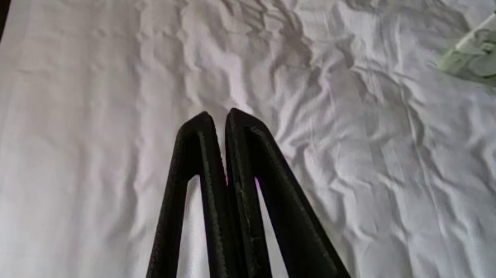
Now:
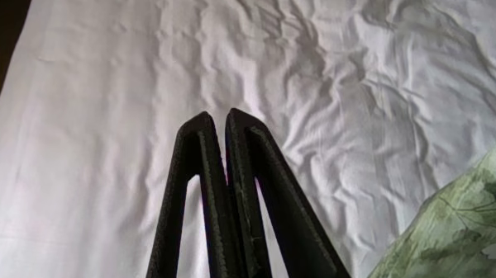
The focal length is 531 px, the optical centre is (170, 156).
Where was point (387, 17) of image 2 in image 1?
[371, 2]
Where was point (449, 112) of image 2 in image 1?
[443, 93]
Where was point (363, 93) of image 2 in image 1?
[353, 80]
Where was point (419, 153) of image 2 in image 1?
[415, 136]
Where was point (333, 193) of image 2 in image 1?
[329, 184]
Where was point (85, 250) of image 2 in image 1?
[74, 262]
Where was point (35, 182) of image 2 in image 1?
[18, 195]
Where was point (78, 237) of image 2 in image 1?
[66, 249]
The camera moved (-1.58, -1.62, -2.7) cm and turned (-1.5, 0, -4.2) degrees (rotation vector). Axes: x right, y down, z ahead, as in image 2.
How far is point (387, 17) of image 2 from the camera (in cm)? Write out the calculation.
Same point in image 1: (371, 2)
Lens distortion: small
With the camera's turn undone = (371, 2) rotated by (1.5, 0, 4.2) degrees = (384, 2)
Shift in y = 2 - 17 = -15 px
Pixels from centre = 2 - 156 = -154 px
Depth = (focal length * move down - pixels from centre * move ahead) / shift = (531 * (-1.62) - (-154) * (-2.7)) / (-15) = (-860.22 - 415.8) / (-15) = -1276.02 / (-15) = 85.1 cm
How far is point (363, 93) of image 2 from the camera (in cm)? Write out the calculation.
Same point in image 1: (353, 80)
Lens distortion: small
With the camera's turn undone = (353, 80) rotated by (1.5, 0, 4.2) degrees = (359, 79)
Shift in y = 79 - 93 = -14 px
Pixels from centre = 79 - 156 = -77 px
Depth = (focal length * move down - pixels from centre * move ahead) / shift = (531 * (-1.62) - (-77) * (-2.7)) / (-14) = (-860.22 - 207.9) / (-14) = -1068.12 / (-14) = 76.3 cm
